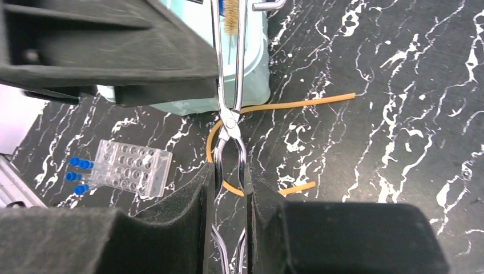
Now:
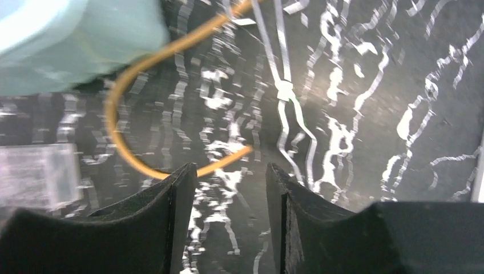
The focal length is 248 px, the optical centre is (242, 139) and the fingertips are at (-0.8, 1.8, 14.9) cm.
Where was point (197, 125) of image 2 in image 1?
[275, 161]
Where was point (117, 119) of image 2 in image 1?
[215, 143]
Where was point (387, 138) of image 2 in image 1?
[427, 203]
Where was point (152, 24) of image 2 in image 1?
[266, 88]
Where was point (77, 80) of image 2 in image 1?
[195, 111]
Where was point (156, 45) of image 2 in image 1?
[263, 102]
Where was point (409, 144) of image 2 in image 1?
[446, 211]
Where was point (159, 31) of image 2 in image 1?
[268, 94]
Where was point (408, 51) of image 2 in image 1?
[449, 141]
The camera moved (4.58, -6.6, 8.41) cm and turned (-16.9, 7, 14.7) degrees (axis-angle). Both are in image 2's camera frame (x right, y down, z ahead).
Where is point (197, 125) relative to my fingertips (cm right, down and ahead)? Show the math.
Same point in image 1: (275, 161)
Lens distortion: small
With the camera's turn undone = (275, 161) rotated by (16.9, -7, -14.7) degrees = (240, 83)
Shift in x = 240 - 197 = 43 px
Pixels from centre = 240 - 242 = -2 px
Depth = (focal length × move right - pixels from centre × move ahead) / shift = (248 × 4.58 - (-2) × 8.41) / 43 = (1135.84 - (-16.82)) / 43 = 1152.66 / 43 = 26.8 cm
Right of the camera = (x - centre x) × depth / focal length = (197 - 242) × 26.8 / 248 = -4.9 cm
Down from the camera = (y - centre y) × depth / focal length = (125 - 139) × 26.8 / 248 = -1.5 cm
From the fingertips = (right, down, depth) - fingertips = (-4.9, -1.5, 26.8) - (-0.8, 1.8, 14.9) = (-4.1, -3.3, 11.9) cm
Between the fingers? no
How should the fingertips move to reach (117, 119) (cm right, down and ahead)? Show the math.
Same point in image 1: (215, 143)
Lens distortion: small
With the camera's turn undone = (215, 143) rotated by (16.9, -7, -14.7) degrees = (175, 79)
Shift in x = 175 - 117 = 58 px
Pixels from centre = 175 - 242 = -67 px
Depth = (focal length × move right - pixels from centre × move ahead) / shift = (248 × 4.58 - (-67) × 8.41) / 58 = (1135.84 - (-563.47)) / 58 = 1699.31 / 58 = 29.3 cm
Right of the camera = (x - centre x) × depth / focal length = (117 - 242) × 29.3 / 248 = -14.8 cm
Down from the camera = (y - centre y) × depth / focal length = (119 - 139) × 29.3 / 248 = -2.4 cm
From the fingertips = (right, down, depth) - fingertips = (-14.8, -2.4, 29.3) - (-0.8, 1.8, 14.9) = (-14.0, -4.2, 14.4) cm
Between the fingers? no
